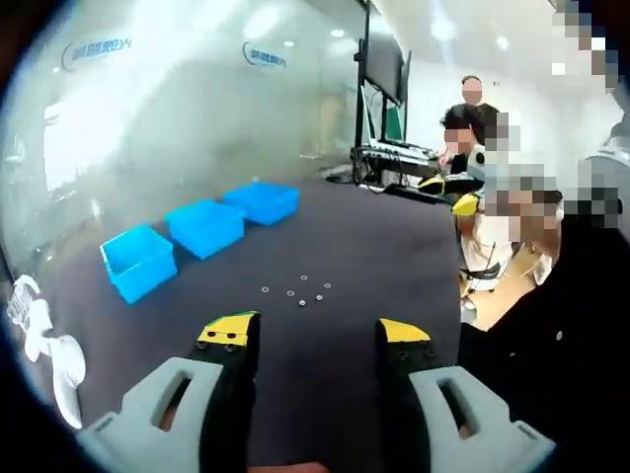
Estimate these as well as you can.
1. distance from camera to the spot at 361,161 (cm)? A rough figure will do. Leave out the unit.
70
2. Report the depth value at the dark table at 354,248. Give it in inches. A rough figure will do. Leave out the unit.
15
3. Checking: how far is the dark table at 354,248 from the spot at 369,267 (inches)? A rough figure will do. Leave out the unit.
2
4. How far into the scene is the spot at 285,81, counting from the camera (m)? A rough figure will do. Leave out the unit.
0.72
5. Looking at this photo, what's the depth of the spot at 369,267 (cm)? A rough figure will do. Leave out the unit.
32
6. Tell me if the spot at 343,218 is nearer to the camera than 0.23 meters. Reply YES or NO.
NO
